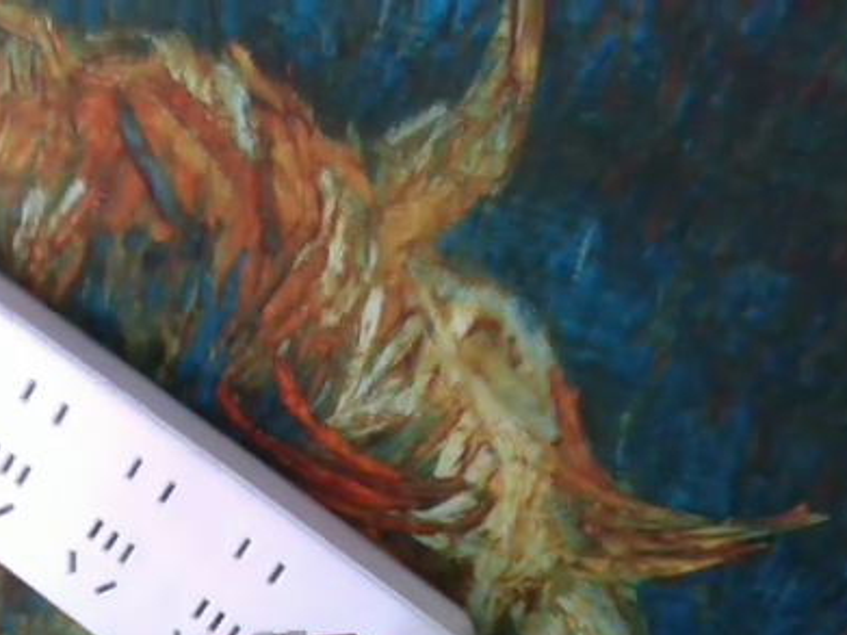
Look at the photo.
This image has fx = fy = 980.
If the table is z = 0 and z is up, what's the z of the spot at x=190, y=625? 2.8 cm
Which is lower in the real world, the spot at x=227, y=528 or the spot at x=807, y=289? the spot at x=807, y=289
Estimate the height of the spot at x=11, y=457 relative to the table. 2.8 cm
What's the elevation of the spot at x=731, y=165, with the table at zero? 0.0 cm
